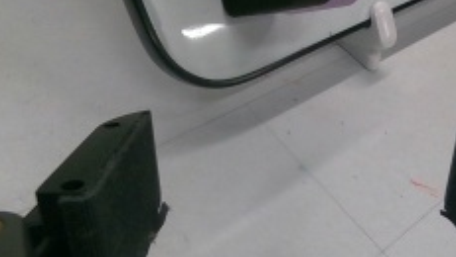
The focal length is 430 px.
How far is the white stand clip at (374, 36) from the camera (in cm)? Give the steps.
Actual span ~ 3.1 cm
Opposite edges: (353, 59), (394, 15)
Span in pixels = sqrt((394 - 353)**2 + (59 - 15)**2) = 60 px
Distance = focal length * actual span / span in pixels = 430 * 3.1 / 60 = 22.2 cm
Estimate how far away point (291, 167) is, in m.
0.191
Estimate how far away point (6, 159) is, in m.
0.169
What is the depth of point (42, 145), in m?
0.175
